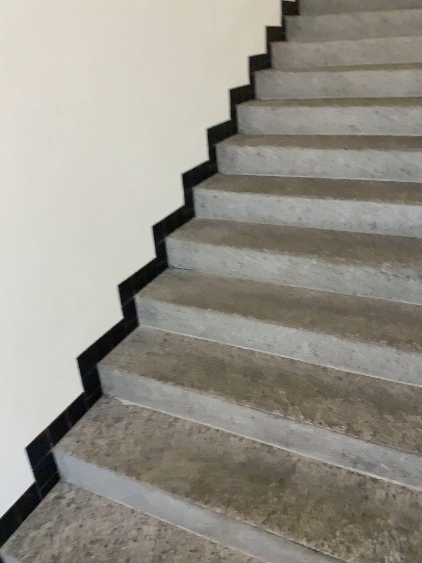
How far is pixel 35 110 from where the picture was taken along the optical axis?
1.38 metres

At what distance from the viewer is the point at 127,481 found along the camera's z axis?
1.56m

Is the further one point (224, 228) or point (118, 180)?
point (224, 228)

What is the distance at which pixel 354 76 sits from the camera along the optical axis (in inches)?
105

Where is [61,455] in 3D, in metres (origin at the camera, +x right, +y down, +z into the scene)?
(-0.53, 0.64, 1.66)

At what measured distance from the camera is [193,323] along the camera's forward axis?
75.6 inches

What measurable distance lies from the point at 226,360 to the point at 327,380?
38cm

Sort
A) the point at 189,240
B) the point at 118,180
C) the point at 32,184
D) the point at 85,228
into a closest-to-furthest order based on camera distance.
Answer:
the point at 32,184 → the point at 85,228 → the point at 118,180 → the point at 189,240

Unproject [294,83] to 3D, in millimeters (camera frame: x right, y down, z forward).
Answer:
(506, -1148, 2799)

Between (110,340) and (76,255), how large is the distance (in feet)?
1.37

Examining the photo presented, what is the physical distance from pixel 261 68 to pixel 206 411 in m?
2.22

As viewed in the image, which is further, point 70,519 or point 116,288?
point 116,288

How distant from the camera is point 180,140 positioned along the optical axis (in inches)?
86.9

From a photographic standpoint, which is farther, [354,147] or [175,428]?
[354,147]

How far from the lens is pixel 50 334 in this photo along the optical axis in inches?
62.0

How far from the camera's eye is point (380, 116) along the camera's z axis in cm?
246

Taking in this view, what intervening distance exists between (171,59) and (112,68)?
1.46 ft

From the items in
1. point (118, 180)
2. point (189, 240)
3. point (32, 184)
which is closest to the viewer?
point (32, 184)

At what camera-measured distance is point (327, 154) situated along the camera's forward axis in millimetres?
2340

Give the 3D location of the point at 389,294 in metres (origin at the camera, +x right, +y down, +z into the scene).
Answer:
(0.69, 0.07, 1.80)

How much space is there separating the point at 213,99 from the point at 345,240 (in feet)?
3.46

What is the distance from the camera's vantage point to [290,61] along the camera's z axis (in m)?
2.95

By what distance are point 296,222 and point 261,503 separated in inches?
48.7
